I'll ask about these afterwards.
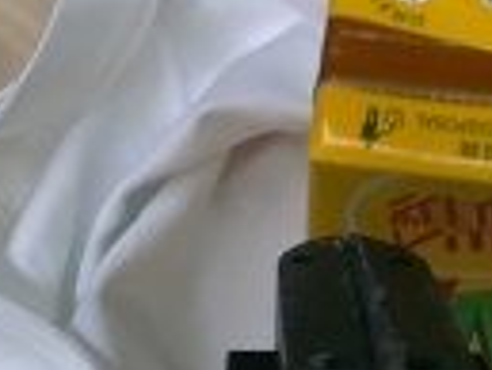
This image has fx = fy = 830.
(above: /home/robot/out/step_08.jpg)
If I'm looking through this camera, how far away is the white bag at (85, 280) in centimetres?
18.5 centimeters

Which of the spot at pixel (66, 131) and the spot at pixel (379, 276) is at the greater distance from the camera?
the spot at pixel (66, 131)

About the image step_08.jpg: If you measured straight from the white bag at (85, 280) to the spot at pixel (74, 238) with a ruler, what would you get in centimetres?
1.1 centimeters

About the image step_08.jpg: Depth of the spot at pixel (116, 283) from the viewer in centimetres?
17.5 centimeters

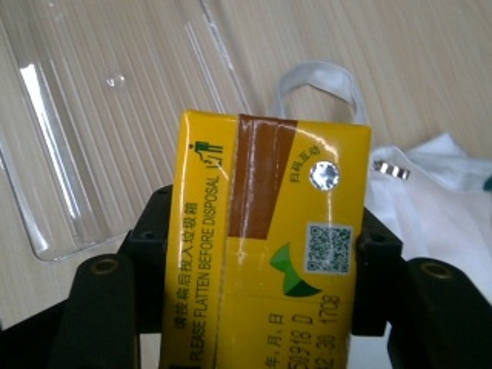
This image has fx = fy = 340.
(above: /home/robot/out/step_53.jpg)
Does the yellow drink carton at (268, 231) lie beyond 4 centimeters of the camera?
yep

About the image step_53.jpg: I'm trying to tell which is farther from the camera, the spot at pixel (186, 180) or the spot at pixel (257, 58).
the spot at pixel (257, 58)

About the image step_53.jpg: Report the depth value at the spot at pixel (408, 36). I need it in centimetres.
33.0 centimeters

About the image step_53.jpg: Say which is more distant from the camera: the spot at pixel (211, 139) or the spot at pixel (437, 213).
the spot at pixel (437, 213)

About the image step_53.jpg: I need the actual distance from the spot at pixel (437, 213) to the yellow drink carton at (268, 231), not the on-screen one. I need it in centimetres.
26.1 centimeters

